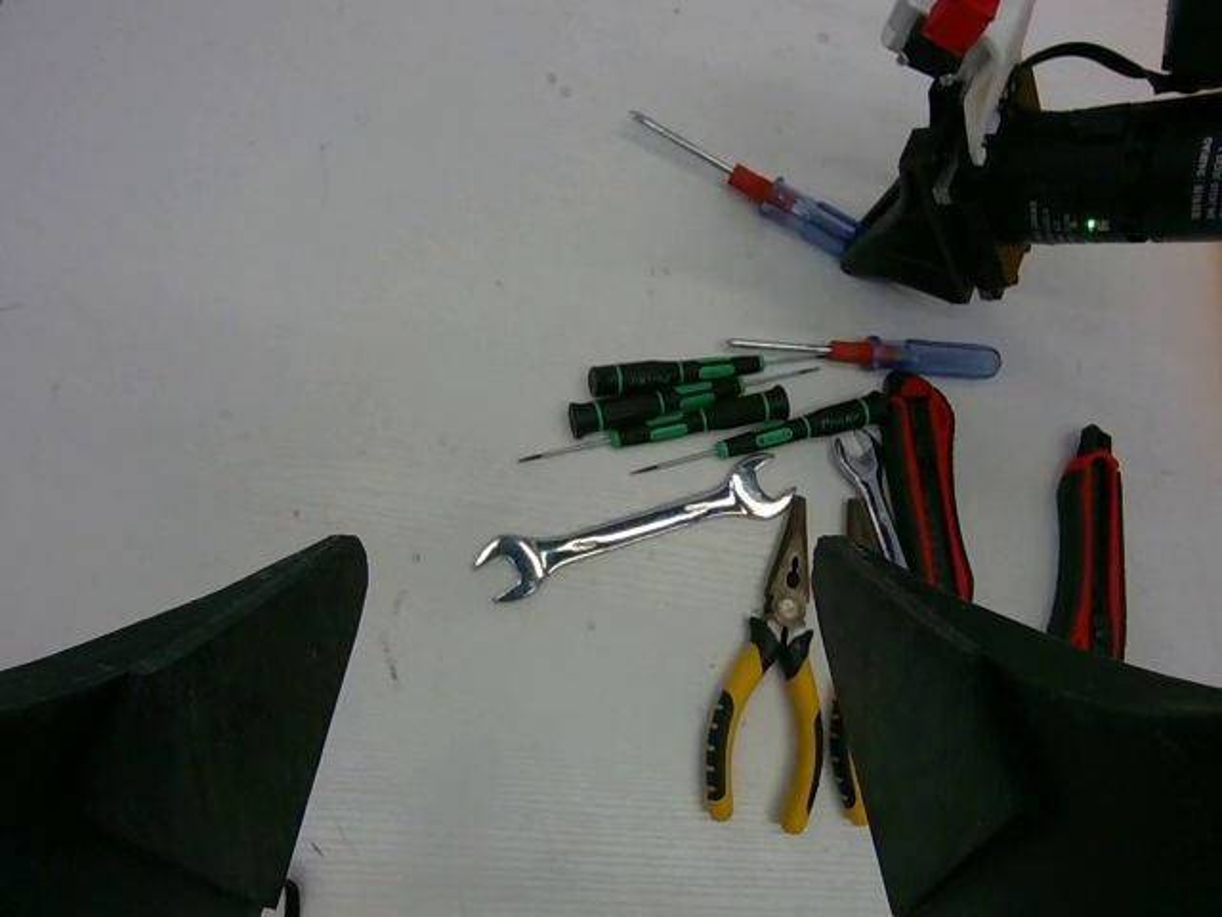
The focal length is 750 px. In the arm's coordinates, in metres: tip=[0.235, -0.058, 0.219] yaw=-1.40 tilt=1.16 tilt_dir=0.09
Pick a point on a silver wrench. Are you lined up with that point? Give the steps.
Silver wrench: pixel (631, 532)
Spot straight below the gripper: (529, 623)
Gap right in the image ≈ 0.049 m
Gap up in the image ≈ 0.045 m
Image right, in the arm's axes = (cos(yaw), sin(yaw)) = (cos(-1.40), sin(-1.40)) = (0.170, -0.985)
Image up, in the arm's axes = (-sin(yaw), cos(yaw)) = (0.985, 0.170)
Move = gap right × image right + gap up × image up = 0.049 × (0.170, -0.985) + 0.045 × (0.985, 0.170) = (0.053, -0.041) m
Target = tip + move = (0.235, -0.058) + (0.053, -0.041) = (0.288, -0.099) m
Length of the move = √(0.053² + (-0.041)²) = 0.067 m
Lined up (within 0.02 m)? 0.067 ≥ 0.02, so no
